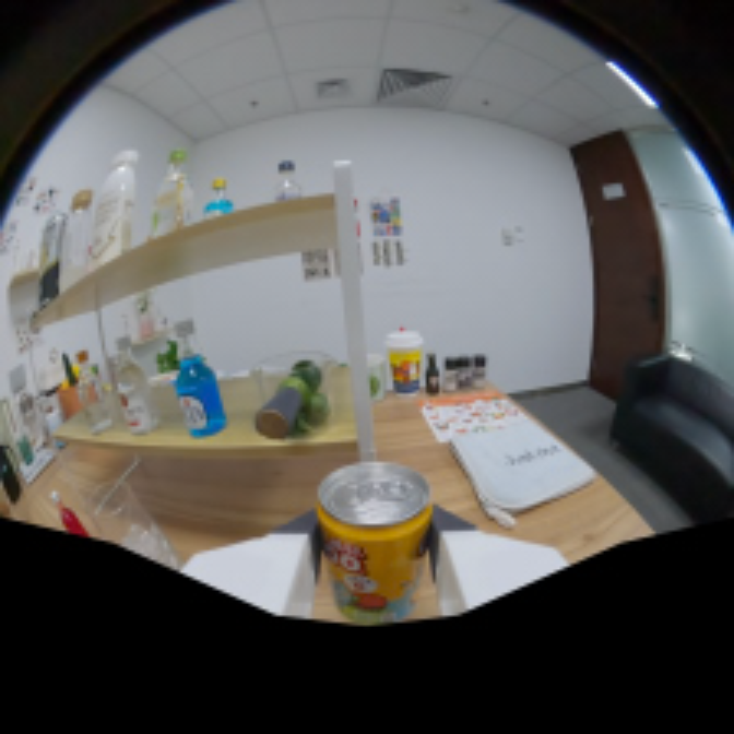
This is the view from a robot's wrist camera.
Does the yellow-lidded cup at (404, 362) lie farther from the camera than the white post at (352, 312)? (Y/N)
Y.
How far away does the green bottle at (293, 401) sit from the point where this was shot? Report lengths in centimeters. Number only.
17.1
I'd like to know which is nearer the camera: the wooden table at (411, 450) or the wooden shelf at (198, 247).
wooden shelf
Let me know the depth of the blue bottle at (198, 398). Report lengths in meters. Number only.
0.204
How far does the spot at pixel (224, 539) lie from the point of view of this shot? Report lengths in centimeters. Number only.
27.5
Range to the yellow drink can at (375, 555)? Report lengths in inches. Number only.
3.6
